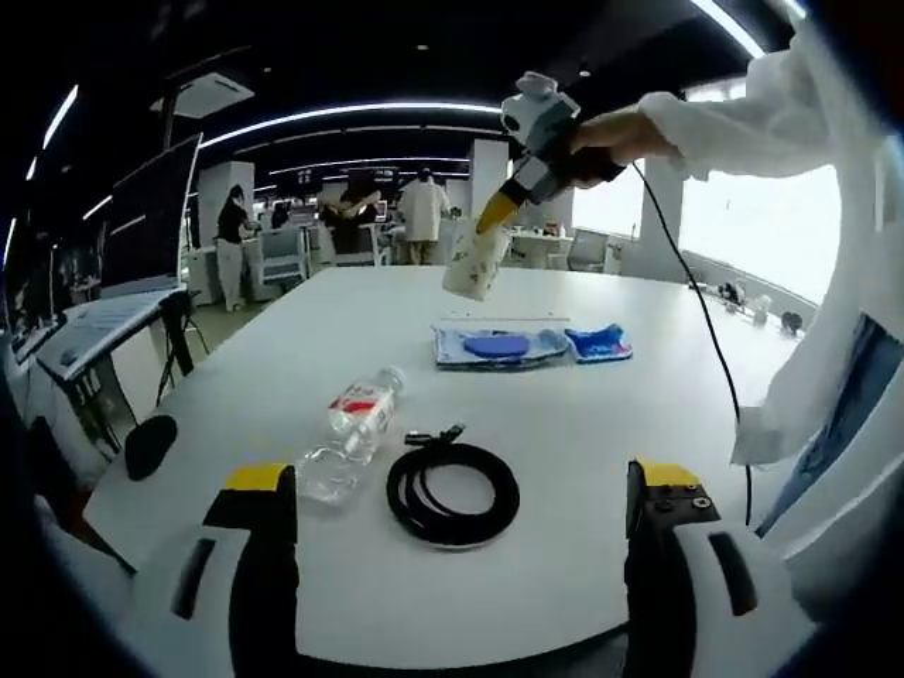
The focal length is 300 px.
To bring the camera into contact with one of the blue disc or the paper cup, which needs more travel?
A: the blue disc B: the paper cup
A: the blue disc
Suppose both were swapped for identical balls at the same spots. Which ball would appear tinier, the blue disc or the paper cup?
A: the paper cup B: the blue disc
B: the blue disc
